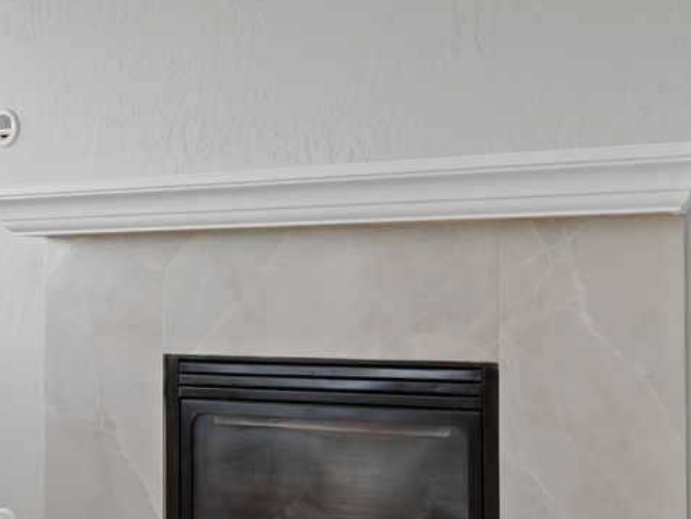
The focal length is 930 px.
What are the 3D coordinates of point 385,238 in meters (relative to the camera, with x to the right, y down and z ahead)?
(0.08, -0.04, 2.02)

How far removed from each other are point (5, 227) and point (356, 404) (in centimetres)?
102

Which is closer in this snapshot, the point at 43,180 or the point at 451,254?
the point at 451,254

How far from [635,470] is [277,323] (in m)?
0.81

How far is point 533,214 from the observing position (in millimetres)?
1836

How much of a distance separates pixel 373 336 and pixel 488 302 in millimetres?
260

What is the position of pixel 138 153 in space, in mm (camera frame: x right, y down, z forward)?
(-516, -263, 2302)

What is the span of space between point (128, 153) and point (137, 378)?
562 millimetres

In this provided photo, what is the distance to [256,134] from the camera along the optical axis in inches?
86.3

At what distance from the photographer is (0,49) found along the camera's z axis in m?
2.46

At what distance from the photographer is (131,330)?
223 centimetres

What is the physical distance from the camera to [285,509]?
210cm

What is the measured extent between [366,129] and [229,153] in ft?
1.14

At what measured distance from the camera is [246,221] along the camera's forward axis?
6.71 feet

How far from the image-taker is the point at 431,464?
1.99m

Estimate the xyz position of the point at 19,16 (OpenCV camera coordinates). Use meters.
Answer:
(-0.87, -0.64, 2.45)

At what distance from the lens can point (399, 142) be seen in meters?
2.07

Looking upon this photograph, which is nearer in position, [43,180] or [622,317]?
[622,317]

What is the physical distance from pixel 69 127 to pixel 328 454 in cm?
107

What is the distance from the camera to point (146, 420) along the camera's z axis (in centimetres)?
220
